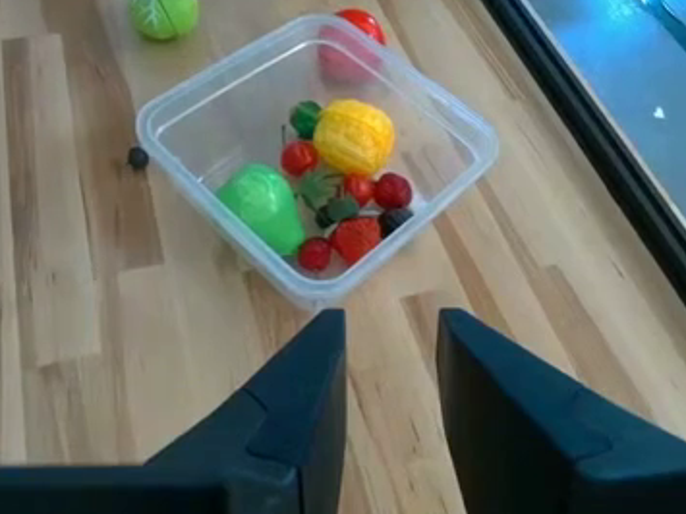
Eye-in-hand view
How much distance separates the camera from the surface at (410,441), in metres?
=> 0.360 metres
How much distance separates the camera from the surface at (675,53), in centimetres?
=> 209.2 centimetres
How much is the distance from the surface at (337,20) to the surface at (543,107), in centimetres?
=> 19.2 centimetres
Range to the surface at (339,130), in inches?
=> 16.2 inches
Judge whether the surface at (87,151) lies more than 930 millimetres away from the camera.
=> no
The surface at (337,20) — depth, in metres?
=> 0.441 metres
